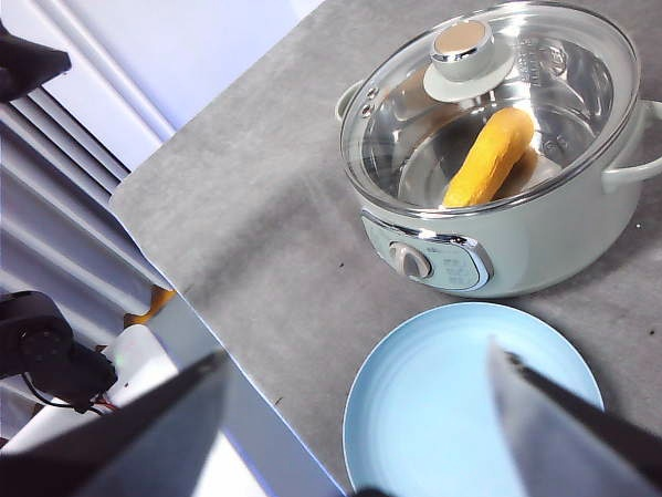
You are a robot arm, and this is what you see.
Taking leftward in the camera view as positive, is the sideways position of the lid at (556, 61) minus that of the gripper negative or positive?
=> Negative.
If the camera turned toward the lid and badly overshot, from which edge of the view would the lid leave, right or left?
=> Left.
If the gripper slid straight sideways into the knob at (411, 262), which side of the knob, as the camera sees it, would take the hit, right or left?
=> Left.
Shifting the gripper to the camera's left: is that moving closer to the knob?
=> No.
